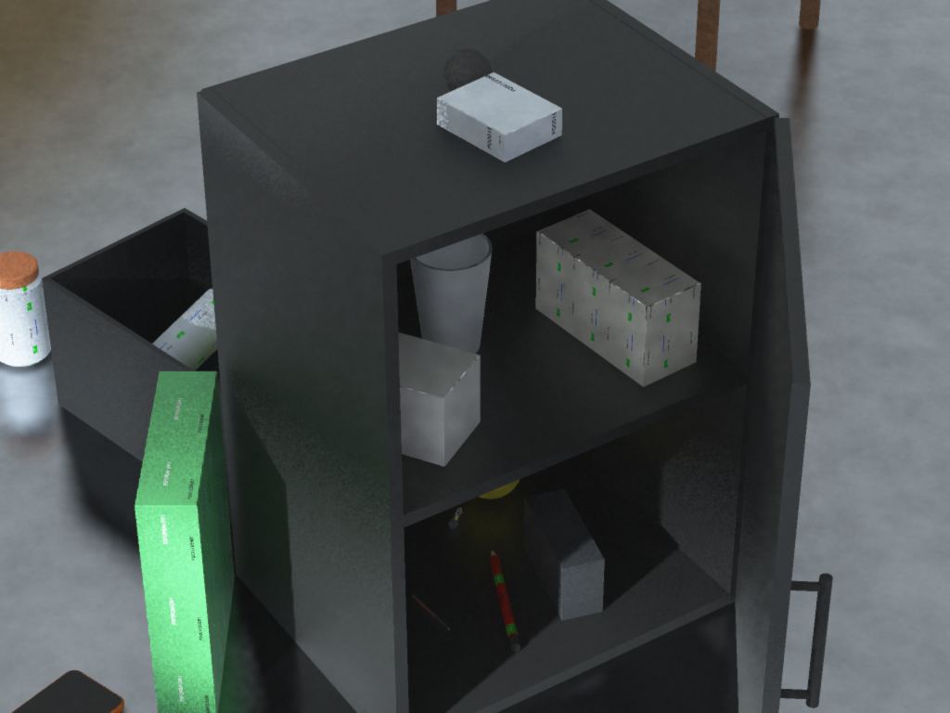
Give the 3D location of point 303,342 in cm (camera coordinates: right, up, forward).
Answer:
(-15.0, 1.3, 209.2)

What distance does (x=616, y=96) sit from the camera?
2106 mm

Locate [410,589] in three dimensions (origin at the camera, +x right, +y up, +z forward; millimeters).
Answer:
(-65, -235, 2401)

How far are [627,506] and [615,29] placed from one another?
0.55 meters

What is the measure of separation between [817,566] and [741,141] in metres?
0.54

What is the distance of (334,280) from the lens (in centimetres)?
199.3

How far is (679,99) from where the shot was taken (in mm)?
2100

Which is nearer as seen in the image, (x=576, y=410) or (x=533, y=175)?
(x=533, y=175)

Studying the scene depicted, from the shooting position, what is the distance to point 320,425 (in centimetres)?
212.2

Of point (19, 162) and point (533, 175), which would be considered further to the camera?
point (19, 162)

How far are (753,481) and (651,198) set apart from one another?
29.7 cm

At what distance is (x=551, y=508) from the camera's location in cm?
239.8

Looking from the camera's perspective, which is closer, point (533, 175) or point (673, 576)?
point (533, 175)

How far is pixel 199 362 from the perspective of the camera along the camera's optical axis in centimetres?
259.0

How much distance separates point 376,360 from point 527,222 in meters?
0.49

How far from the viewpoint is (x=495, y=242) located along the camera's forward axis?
2413 millimetres

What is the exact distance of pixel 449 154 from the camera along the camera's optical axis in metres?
2.02
